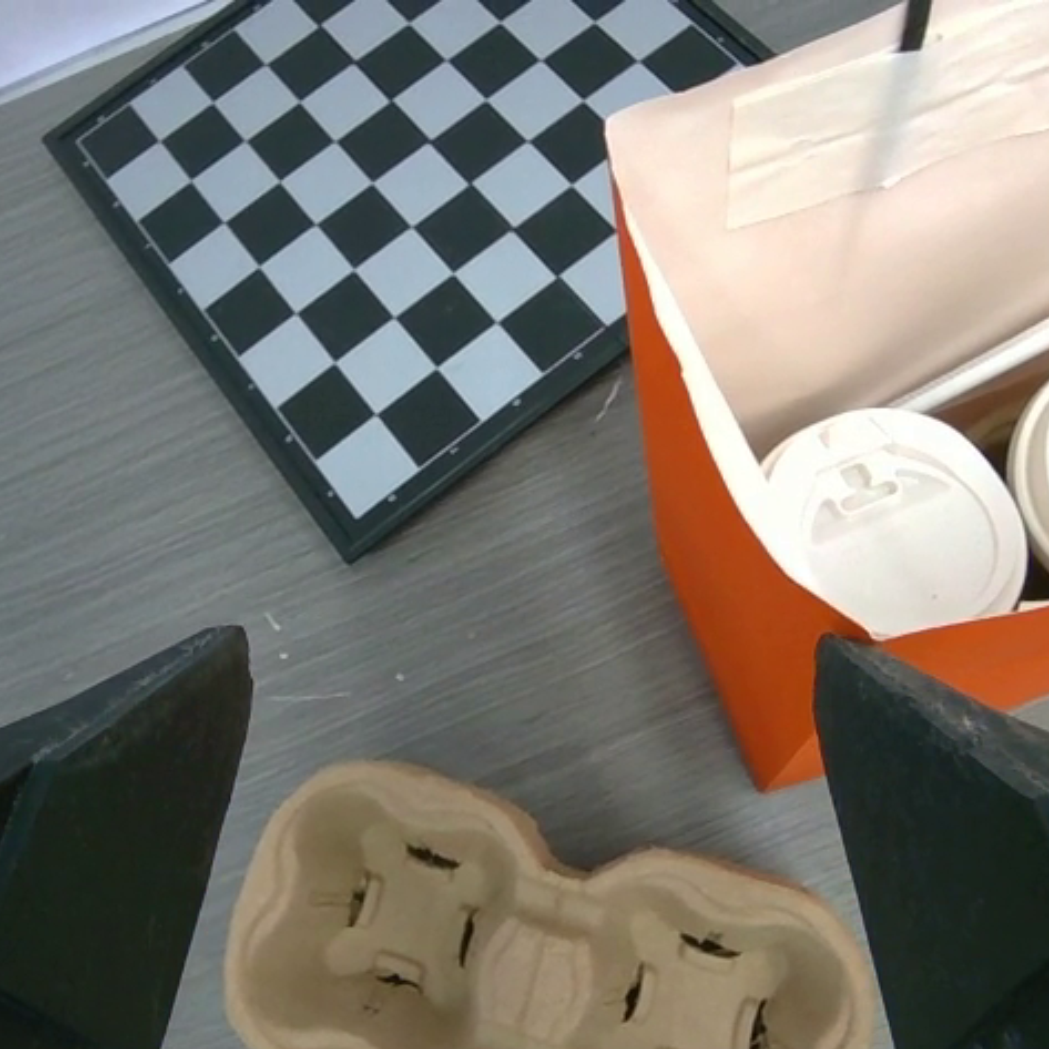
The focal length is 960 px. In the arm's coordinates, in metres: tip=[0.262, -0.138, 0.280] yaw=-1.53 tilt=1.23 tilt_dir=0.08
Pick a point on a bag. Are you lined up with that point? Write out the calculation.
Bag: at (881, 198)
Spot straight below the gripper: (620, 804)
Offset right in the image ≈ 0.077 m
Offset up in the image ≈ 0.118 m
Image right, in the arm's axes = (cos(yaw), sin(yaw)) = (cos(-1.53), sin(-1.53)) = (0.041, -0.999)
Image up, in the arm's axes = (-sin(yaw), cos(yaw)) = (0.999, 0.041)
Move = offset right × image right + offset up × image up = 0.077 × (0.041, -0.999) + 0.118 × (0.999, 0.041) = (0.121, -0.072) m
Target = tip + move = (0.262, -0.138) + (0.121, -0.072) = (0.383, -0.210) m
Distance to move = √(0.121² + (-0.072)²) = 0.141 m
Lined up (within 0.02 m)? 0.141 ≥ 0.02, so no
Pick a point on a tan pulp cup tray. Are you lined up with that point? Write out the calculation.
Tan pulp cup tray: at (431, 948)
Spot straight below the gripper: (620, 804)
Offset right in the image ≈ -0.071 m
Offset up in the image ≈ -0.054 m
Image right, in the arm's axes = (cos(yaw), sin(yaw)) = (cos(-1.53), sin(-1.53)) = (0.041, -0.999)
Image up, in the arm's axes = (-sin(yaw), cos(yaw)) = (0.999, 0.041)
Move = offset right × image right + offset up × image up = -0.071 × (0.041, -0.999) + (-0.054) × (0.999, 0.041) = (-0.057, 0.069) m
Target = tip + move = (0.262, -0.138) + (-0.057, 0.069) = (0.205, -0.069) m
Distance to move = √((-0.057)² + 0.069²) = 0.089 m
Lined up (within 0.02 m)? 0.089 ≥ 0.02, so no
